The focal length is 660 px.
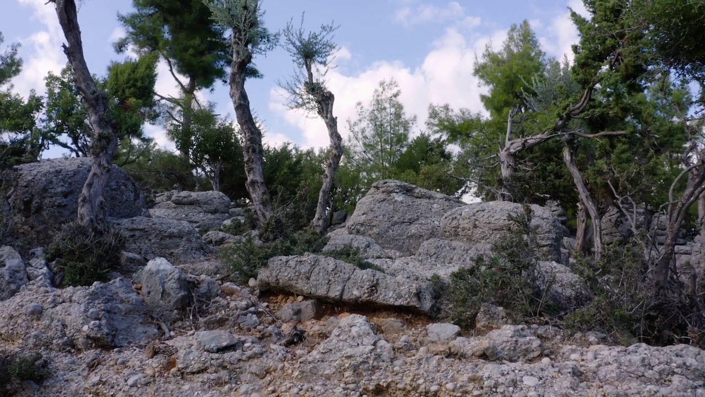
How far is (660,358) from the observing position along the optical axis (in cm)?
495

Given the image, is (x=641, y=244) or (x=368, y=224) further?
(x=368, y=224)

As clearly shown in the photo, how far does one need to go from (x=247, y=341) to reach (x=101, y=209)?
3988mm

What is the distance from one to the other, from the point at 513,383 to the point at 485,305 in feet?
5.06

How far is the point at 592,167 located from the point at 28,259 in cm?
1004

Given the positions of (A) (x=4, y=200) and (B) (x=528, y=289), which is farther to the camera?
(A) (x=4, y=200)

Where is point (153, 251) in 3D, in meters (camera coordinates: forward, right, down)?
(8.72, -2.61, 0.70)

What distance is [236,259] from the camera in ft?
25.3

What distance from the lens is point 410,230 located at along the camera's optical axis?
443 inches

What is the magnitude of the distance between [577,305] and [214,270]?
413cm

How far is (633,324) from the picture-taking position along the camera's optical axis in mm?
5867

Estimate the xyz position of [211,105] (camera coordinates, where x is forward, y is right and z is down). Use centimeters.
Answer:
(2705, -573, -378)

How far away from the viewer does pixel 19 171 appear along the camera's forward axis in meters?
9.43

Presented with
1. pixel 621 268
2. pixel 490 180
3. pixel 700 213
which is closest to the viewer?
pixel 621 268

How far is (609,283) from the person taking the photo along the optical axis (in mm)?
6305

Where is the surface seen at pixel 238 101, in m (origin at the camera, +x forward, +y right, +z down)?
(10.48, -1.80, -1.53)

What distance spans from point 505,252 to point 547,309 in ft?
2.28

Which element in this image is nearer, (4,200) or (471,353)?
(471,353)

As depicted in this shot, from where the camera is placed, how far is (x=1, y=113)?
17.3 metres

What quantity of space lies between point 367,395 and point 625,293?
267 cm

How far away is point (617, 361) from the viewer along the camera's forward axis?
4.98 metres

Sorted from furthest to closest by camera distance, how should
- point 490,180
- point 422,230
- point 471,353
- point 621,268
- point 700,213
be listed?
point 490,180
point 422,230
point 700,213
point 621,268
point 471,353

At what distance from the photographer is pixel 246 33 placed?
11.0 meters
